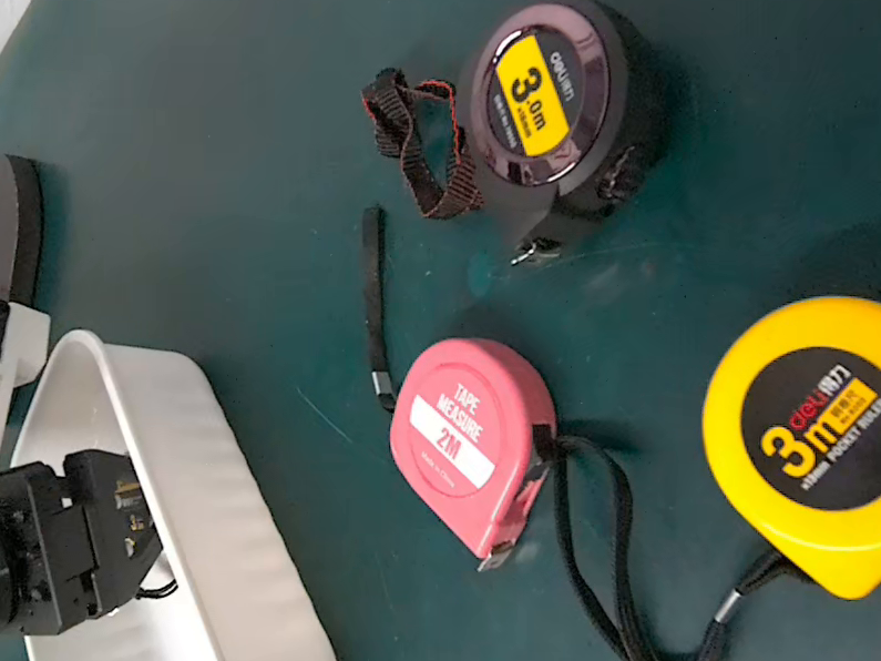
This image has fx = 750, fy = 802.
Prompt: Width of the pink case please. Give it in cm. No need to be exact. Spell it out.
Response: six centimetres

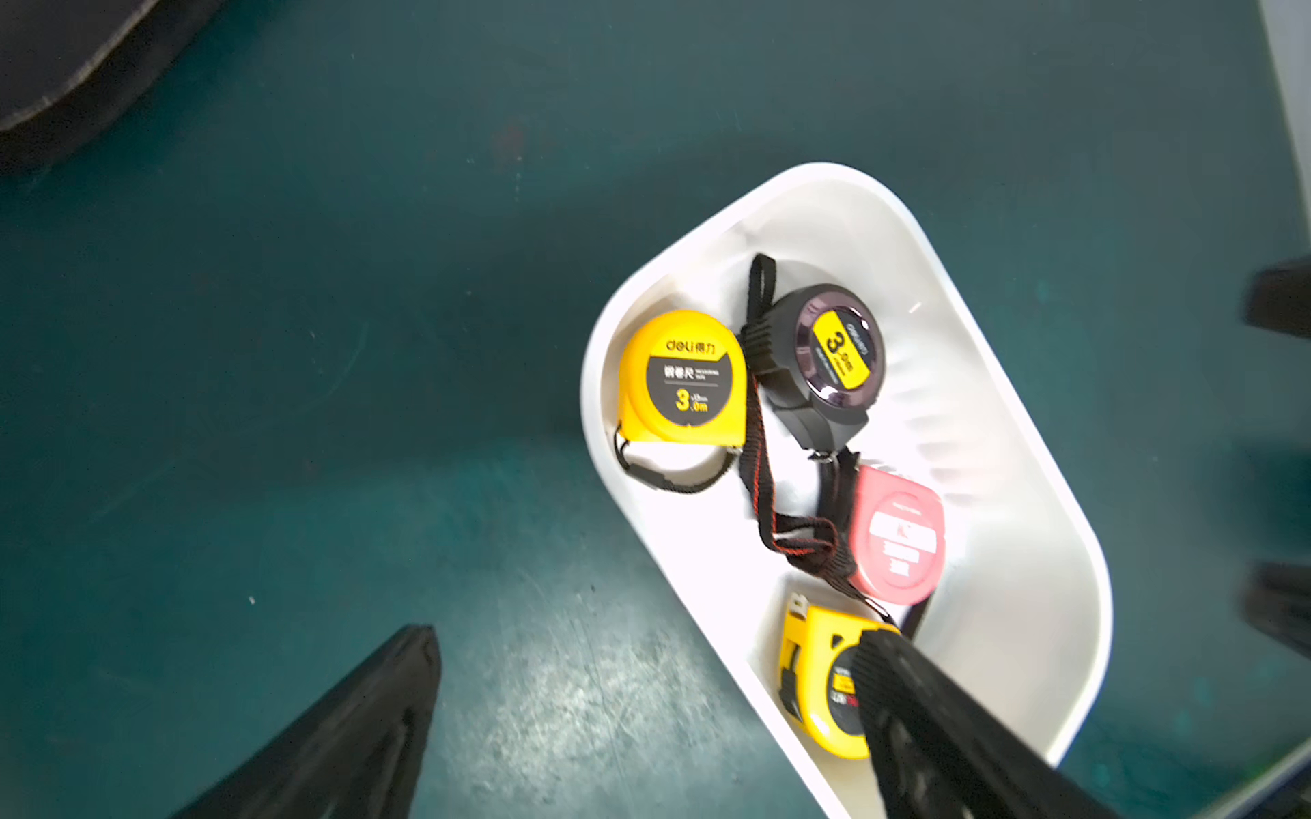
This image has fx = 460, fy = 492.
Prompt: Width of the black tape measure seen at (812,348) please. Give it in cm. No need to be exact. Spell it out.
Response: six centimetres

